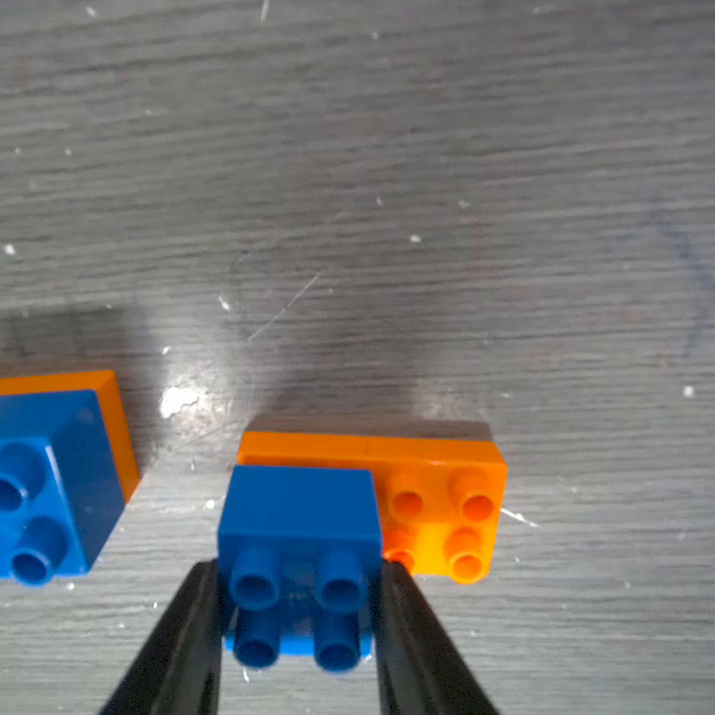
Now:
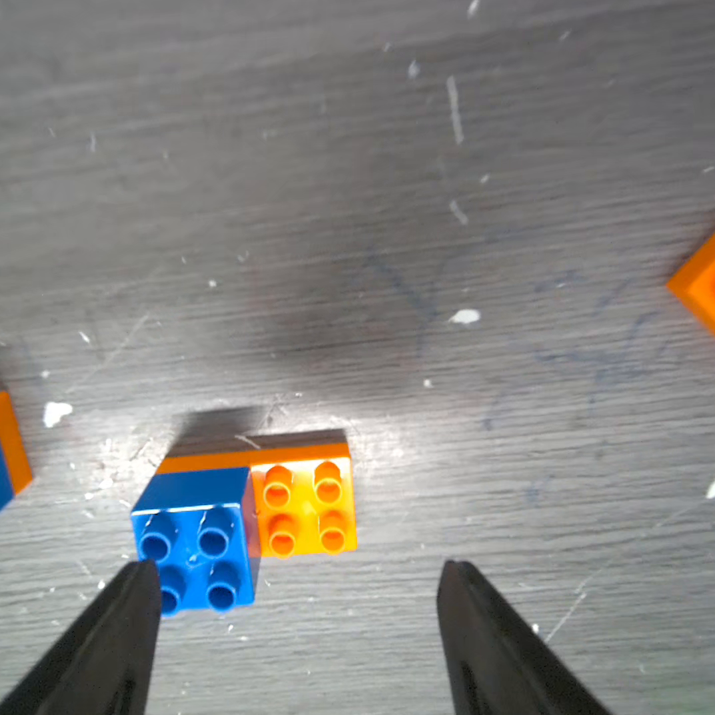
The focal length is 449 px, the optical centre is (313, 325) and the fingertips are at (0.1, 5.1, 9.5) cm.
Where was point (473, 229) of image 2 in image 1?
out of view
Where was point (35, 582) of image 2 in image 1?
[135, 595]
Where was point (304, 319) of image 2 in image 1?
[537, 296]
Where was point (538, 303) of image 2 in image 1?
out of view
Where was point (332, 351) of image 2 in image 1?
[568, 342]
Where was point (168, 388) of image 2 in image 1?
[332, 378]
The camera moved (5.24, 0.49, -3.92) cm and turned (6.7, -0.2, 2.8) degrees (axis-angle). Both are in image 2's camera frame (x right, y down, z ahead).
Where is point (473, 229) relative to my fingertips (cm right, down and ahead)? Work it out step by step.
Match in image 1: out of view, so can't triangulate
Estimated depth ~ 13.0 cm
Right of the camera ~ 4.6 cm
Down from the camera ~ -2.6 cm
From the fingertips = (right, down, depth) - fingertips = (4.6, -2.6, 13.0) - (0.1, 5.1, 9.5) = (4.5, -7.7, 3.5) cm
Between the fingers? no
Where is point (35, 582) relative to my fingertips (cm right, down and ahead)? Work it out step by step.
Match in image 1: (135, 595)
Lens distortion: small
Corrected for the turn = (135, 595) rotated by (-6.7, 0.2, -2.8) degrees = (138, 681)
Parallax in x = 138 - 35 = 103 px
Pixels from centre = 138 - 313 = -175 px
Depth = (focal length * move right - pixels from centre * move ahead) / parallax = (449 * 5.24 - (-175) * (-3.92)) / 103 = (2352.76 - 686) / 103 = 1666.76 / 103 = 16.2 cm
Right of the camera ~ -10.1 cm
Down from the camera ~ 8.7 cm
From the fingertips = (right, down, depth) - fingertips = (-10.1, 8.7, 16.2) - (0.1, 5.1, 9.5) = (-10.2, 3.6, 6.7) cm
Between the fingers? no
